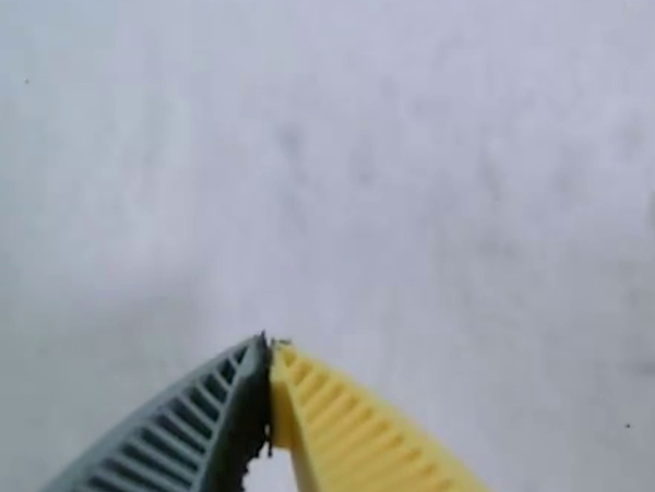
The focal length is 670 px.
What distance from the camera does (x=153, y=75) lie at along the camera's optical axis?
8.02 inches

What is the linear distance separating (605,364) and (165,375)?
11.1 centimetres

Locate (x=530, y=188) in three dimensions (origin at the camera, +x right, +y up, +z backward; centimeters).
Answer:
(5.7, 1.6, -18.8)

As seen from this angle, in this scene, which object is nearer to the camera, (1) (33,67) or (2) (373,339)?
(2) (373,339)

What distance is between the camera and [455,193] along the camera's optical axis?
189 mm

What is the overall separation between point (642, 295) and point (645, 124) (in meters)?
0.050

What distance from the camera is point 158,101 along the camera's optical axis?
200 mm

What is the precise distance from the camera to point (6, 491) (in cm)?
16.3

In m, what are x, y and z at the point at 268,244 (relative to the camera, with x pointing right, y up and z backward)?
(-0.016, 0.000, -0.184)

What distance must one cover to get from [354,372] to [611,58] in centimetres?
12.0

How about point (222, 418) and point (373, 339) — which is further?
point (373, 339)

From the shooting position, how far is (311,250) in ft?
0.602

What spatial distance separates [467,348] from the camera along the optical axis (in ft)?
0.571

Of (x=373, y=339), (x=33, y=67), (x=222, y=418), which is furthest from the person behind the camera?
(x=33, y=67)

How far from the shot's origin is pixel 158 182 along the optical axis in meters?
0.191

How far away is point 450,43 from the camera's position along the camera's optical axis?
0.204 m

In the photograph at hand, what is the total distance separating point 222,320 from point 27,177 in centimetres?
7.3

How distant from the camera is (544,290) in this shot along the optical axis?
0.179m

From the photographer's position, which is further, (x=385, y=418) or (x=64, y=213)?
(x=64, y=213)

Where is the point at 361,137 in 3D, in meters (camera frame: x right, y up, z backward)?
(0.010, 0.032, -0.195)

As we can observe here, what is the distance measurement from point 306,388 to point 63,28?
0.155 meters

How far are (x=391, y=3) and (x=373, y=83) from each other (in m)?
0.030

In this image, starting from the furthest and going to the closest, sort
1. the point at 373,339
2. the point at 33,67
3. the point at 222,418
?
the point at 33,67, the point at 373,339, the point at 222,418
